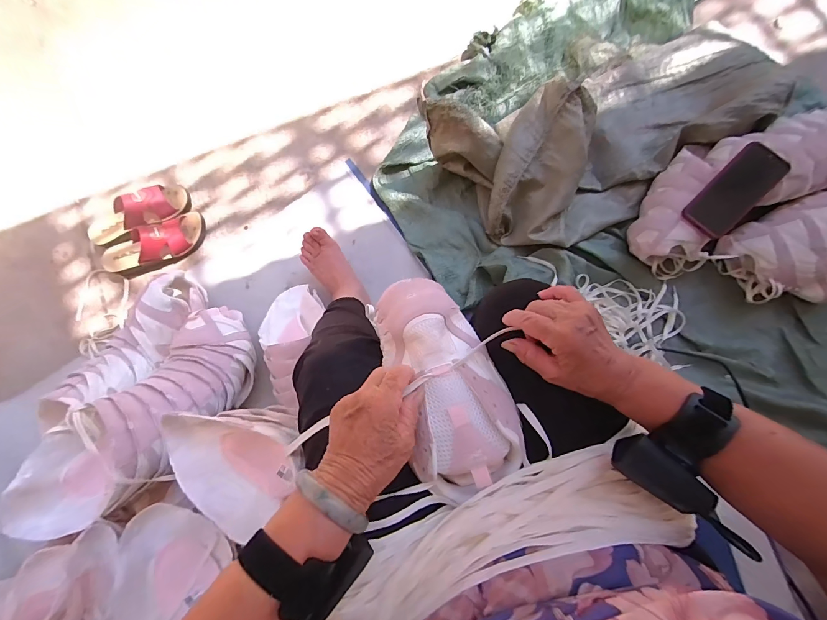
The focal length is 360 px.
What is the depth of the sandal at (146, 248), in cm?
79.0
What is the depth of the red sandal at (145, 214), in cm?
80.2
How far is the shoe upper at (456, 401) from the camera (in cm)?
36.6
